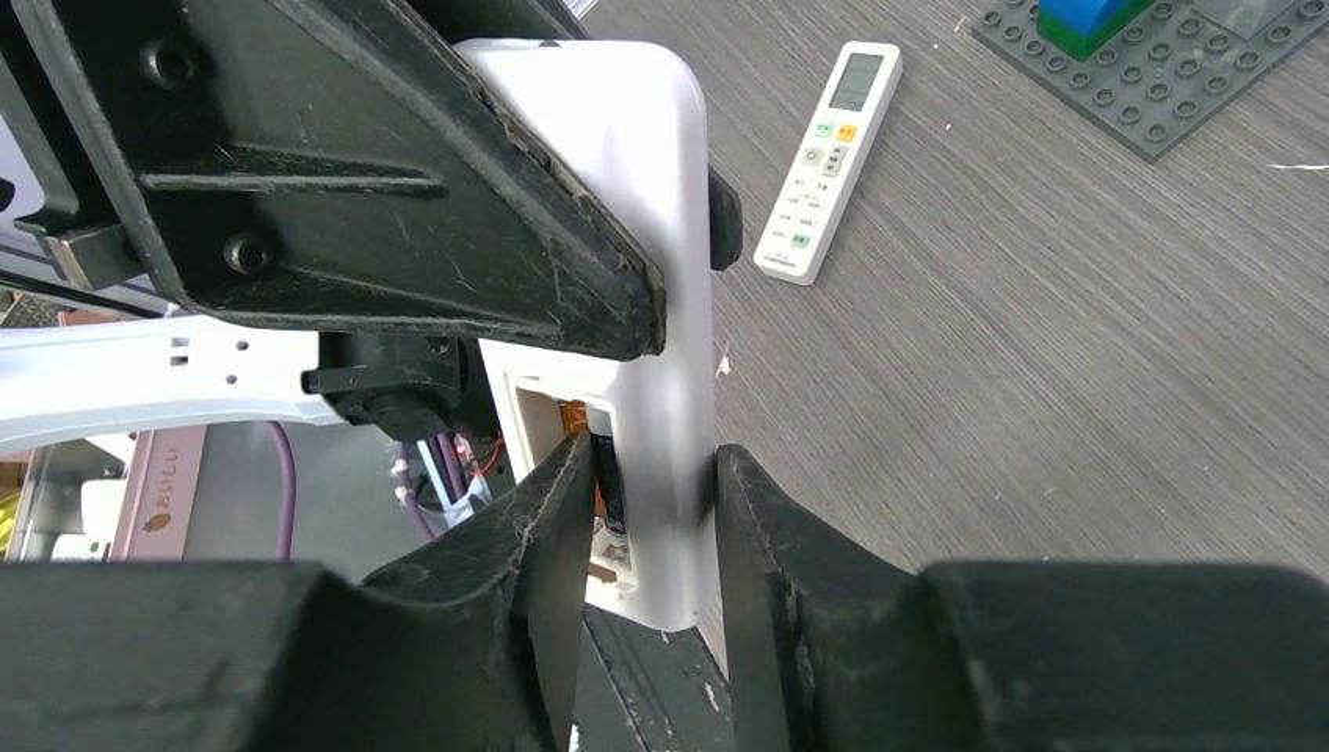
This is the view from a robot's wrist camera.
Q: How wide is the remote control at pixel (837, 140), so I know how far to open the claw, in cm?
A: about 3.9 centimeters
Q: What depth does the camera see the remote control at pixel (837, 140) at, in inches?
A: about 15.5 inches
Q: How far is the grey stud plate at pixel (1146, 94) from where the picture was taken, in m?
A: about 0.337 meters
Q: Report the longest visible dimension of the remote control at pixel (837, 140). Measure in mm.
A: about 151 millimeters
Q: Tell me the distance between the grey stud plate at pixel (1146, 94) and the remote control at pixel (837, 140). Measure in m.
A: about 0.153 meters
